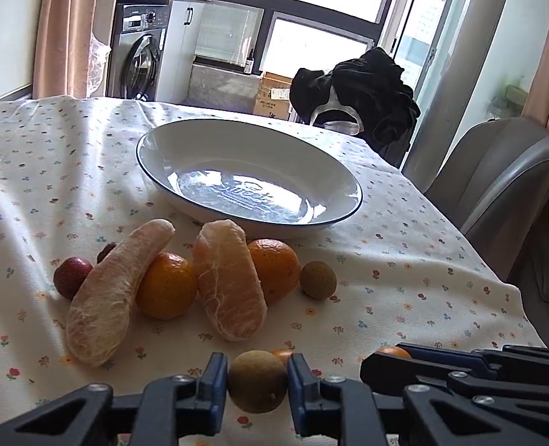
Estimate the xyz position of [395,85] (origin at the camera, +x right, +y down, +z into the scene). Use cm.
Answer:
(41.6, -48.2, 122.8)

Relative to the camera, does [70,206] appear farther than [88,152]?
No

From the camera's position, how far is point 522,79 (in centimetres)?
111.8

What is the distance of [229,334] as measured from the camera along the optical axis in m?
0.206

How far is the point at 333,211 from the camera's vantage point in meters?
0.341

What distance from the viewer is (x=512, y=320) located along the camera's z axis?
1.026ft

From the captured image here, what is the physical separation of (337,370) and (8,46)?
1.171 m

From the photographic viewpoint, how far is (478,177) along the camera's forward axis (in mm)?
1126

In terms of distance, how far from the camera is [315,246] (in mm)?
318

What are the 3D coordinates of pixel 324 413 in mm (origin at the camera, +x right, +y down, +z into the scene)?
(14, 50, 93)

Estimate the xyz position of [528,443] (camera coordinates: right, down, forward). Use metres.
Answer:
(0.051, 0.041, 0.054)

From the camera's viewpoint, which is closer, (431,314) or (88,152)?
(431,314)

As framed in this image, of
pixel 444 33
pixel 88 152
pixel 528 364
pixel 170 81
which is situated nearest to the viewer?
pixel 528 364

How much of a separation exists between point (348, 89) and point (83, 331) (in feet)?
4.025

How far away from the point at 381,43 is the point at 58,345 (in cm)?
281.3

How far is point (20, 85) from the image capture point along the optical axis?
954 mm

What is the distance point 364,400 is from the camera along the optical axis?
0.088 meters

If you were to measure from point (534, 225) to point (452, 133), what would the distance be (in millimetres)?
467

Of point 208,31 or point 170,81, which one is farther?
point 208,31

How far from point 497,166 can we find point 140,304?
3.825 ft

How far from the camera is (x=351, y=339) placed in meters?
0.242

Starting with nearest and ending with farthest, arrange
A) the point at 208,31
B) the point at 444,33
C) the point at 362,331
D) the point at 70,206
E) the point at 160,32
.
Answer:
1. the point at 362,331
2. the point at 70,206
3. the point at 444,33
4. the point at 160,32
5. the point at 208,31

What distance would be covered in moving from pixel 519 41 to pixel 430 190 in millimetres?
671
